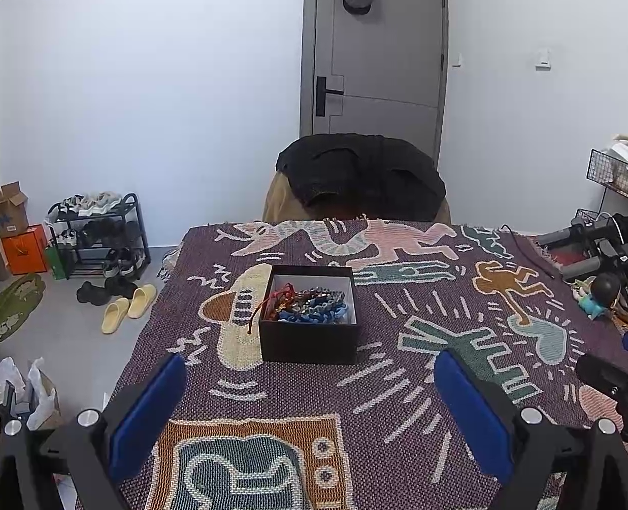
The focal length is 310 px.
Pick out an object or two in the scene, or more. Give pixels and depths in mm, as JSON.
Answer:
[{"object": "black jacket", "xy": [358, 176], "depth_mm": 809}, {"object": "black open box", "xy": [308, 338], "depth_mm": 315}, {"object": "shoe rack", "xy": [99, 234], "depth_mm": 1598}]

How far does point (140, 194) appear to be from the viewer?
1.73 metres

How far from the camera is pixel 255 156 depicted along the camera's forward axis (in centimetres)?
173.5

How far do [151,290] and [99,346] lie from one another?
0.47m

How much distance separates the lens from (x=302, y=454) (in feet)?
0.76

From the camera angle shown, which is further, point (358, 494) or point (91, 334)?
point (91, 334)

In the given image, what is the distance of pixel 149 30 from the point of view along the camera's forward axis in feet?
4.12

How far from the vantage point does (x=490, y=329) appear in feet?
1.26

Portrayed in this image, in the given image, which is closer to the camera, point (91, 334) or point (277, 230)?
point (277, 230)

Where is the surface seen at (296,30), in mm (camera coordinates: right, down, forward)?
(-92, -1247, 1400)

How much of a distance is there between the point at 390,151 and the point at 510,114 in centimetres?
80.9

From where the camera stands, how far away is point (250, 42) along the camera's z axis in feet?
4.62

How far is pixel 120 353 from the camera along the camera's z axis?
1.21 metres

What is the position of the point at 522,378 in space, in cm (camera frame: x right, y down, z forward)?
(25.6, 15.0, 29.8)

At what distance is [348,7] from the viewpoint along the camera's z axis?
1.33 meters

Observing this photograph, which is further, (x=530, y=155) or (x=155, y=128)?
(x=155, y=128)

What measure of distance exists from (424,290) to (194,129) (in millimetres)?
1622

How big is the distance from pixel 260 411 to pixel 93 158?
200.8cm
